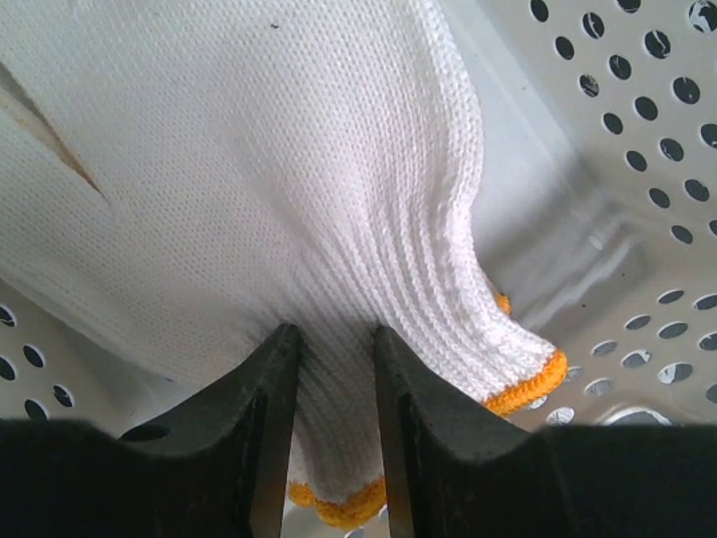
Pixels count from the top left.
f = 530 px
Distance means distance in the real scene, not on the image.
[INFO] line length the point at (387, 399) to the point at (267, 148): 0.070 m.
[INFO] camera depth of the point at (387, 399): 0.108 m.
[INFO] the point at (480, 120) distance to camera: 0.132 m.
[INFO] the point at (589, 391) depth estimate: 0.162 m.
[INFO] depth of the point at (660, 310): 0.171 m.
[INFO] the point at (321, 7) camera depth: 0.125 m.
